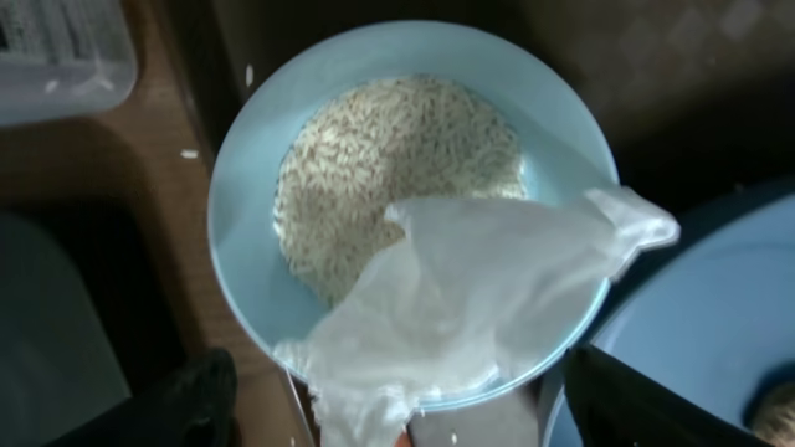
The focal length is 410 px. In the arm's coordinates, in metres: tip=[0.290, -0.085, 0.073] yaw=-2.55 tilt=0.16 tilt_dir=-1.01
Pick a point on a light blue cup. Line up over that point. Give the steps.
Light blue cup: at (399, 49)
Spot straight below the gripper: (397, 252)
Gap right in the image ≈ 0.000 m
Gap up in the image ≈ 0.073 m
Image right, in the arm's axes = (cos(yaw), sin(yaw)) = (cos(-2.55), sin(-2.55)) = (-0.830, -0.558)
Image up, in the arm's axes = (-sin(yaw), cos(yaw)) = (0.558, -0.830)
Move = gap right * image right + gap up * image up = 0.000 * (-0.830, -0.558) + 0.073 * (0.558, -0.830) = (0.041, -0.061) m
Goal = tip + move = (0.290, -0.085) + (0.041, -0.061) = (0.331, -0.146) m
Length of the move = sqrt(0.041^2 + (-0.061)^2) = 0.073 m
Lined up already (within 0.02 m)? 0.073 >= 0.02, so no
